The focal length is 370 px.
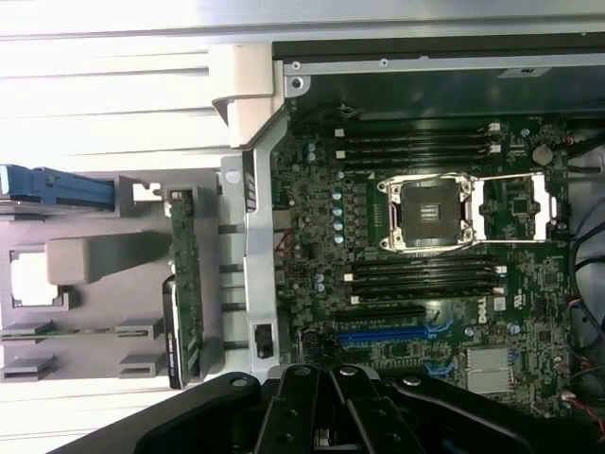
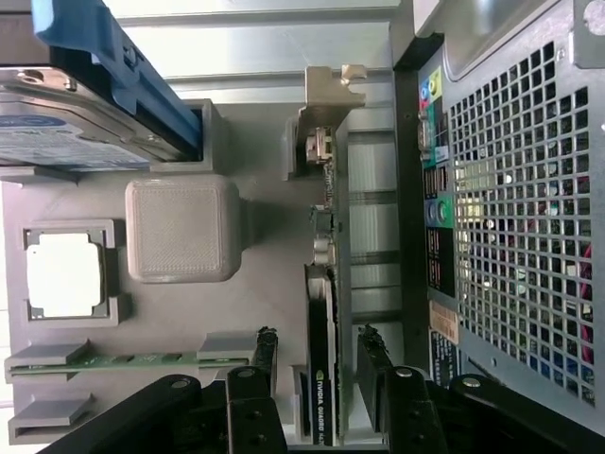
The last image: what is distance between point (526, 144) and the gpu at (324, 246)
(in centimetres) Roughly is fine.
9
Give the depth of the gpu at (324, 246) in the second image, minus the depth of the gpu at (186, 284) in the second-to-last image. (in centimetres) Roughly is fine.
-14
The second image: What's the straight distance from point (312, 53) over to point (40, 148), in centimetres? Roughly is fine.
17
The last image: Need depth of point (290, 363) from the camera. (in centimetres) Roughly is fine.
24
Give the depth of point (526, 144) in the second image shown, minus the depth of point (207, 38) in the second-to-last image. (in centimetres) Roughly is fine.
-24
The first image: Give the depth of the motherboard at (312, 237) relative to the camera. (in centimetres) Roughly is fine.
36
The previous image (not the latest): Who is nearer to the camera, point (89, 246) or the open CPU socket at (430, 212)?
point (89, 246)
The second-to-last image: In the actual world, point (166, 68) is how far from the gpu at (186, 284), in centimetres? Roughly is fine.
22
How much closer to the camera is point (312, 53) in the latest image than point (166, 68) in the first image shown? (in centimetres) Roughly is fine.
13
